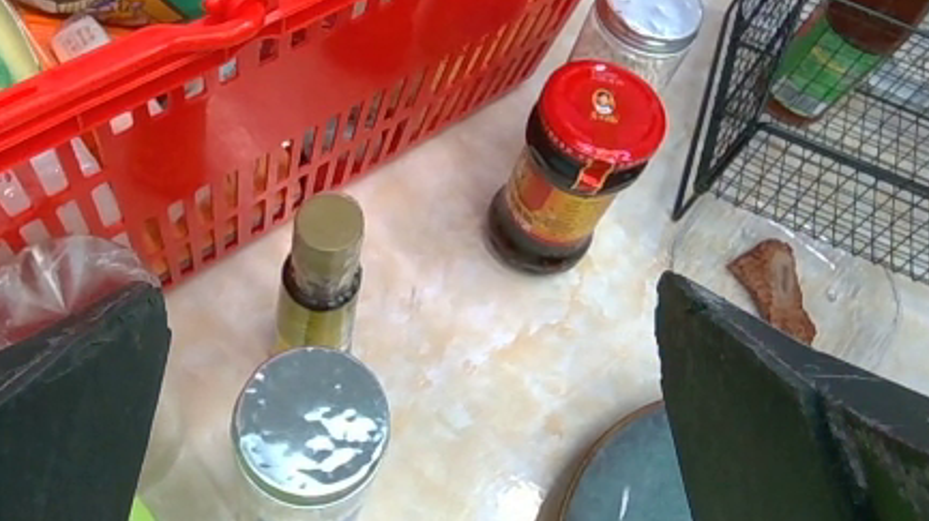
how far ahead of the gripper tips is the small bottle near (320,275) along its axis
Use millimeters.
Still 122mm.

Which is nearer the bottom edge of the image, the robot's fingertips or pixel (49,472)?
Pixel (49,472) is nearer the bottom of the image than the robot's fingertips.

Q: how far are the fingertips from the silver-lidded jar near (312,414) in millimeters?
Approximately 172mm.

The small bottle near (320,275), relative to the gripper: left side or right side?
I'm going with left.

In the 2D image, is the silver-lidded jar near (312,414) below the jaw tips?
Yes.

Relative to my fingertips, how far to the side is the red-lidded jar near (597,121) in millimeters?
Just about 95mm to the right.

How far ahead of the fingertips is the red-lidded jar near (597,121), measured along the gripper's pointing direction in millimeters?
Approx. 217mm.

